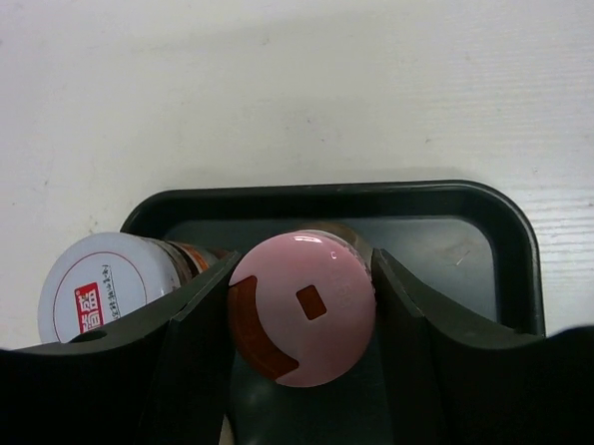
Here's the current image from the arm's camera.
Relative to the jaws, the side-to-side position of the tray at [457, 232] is 8 cm to the right.
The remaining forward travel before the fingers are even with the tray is 5 cm.
